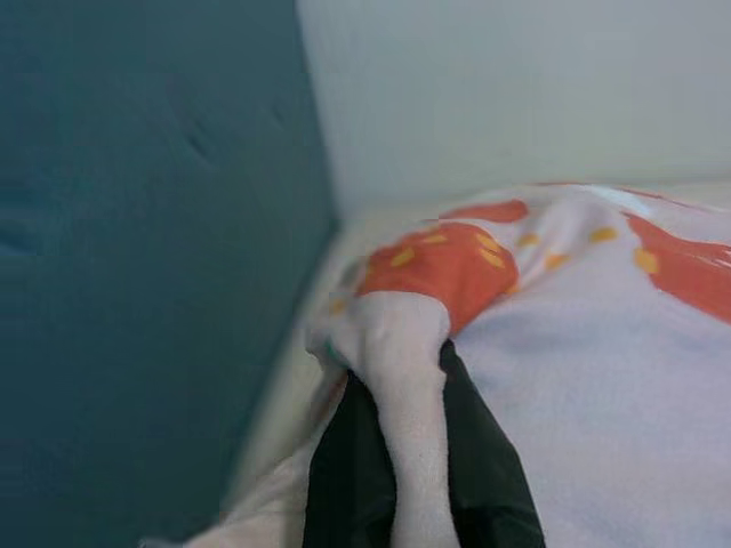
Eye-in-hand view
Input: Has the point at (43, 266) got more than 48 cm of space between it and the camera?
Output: no
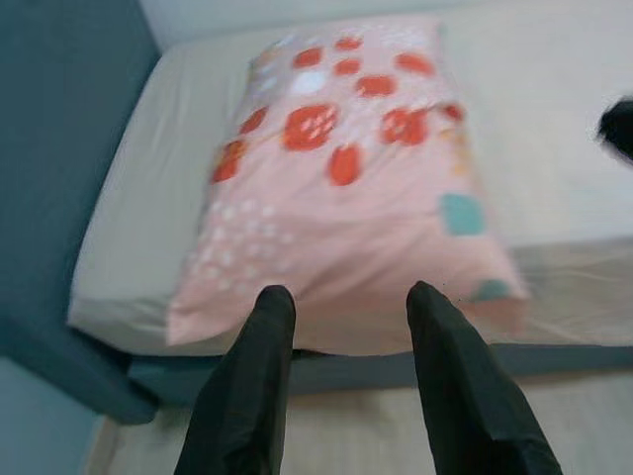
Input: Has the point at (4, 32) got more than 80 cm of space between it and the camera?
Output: no
